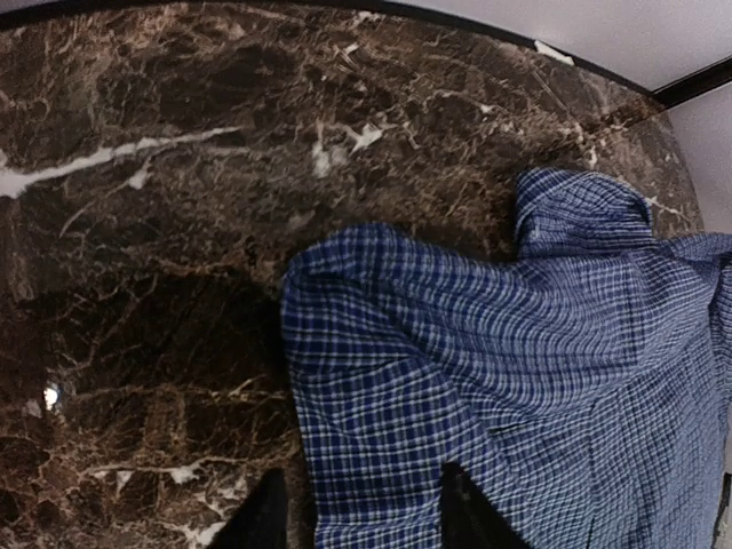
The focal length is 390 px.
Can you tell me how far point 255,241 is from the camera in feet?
0.488

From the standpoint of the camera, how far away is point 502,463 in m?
0.156

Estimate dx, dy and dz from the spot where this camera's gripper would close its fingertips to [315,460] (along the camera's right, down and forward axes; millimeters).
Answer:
(-18, 15, 44)

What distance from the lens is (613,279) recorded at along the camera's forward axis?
205 millimetres

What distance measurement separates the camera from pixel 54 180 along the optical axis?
0.116 meters

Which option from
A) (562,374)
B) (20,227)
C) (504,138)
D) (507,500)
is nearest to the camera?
(20,227)

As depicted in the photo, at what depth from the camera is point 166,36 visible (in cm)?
14.3

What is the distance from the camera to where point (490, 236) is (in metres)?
0.203

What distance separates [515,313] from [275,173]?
0.126 metres

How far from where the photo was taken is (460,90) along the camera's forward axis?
21.5 cm

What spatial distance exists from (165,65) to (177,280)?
0.315 ft

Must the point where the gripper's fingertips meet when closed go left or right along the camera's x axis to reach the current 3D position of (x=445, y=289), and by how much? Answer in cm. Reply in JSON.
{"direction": "right", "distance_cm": 3.4}

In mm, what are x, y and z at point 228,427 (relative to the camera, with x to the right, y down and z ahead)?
(-47, 56, 133)

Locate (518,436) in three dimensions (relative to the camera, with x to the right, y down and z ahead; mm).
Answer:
(86, 85, 184)

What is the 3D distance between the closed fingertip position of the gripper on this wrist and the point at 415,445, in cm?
5.1

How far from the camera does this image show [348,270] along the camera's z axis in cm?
14.7

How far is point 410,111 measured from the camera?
19.4 cm

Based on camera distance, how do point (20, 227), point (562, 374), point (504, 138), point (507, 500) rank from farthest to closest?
point (504, 138) → point (562, 374) → point (507, 500) → point (20, 227)

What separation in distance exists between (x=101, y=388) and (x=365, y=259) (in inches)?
4.29

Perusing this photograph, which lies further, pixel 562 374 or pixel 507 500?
pixel 562 374

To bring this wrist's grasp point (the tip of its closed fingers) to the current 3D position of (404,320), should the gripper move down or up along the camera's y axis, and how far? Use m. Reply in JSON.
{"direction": "up", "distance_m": 0.036}

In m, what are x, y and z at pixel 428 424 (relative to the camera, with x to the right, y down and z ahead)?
(0.027, 0.056, 0.140)

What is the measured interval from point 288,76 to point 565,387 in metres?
0.214

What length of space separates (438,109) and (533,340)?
0.135 meters

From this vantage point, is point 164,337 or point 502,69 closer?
point 164,337

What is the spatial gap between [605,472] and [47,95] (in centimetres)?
38.4

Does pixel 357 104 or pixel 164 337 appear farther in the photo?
pixel 357 104
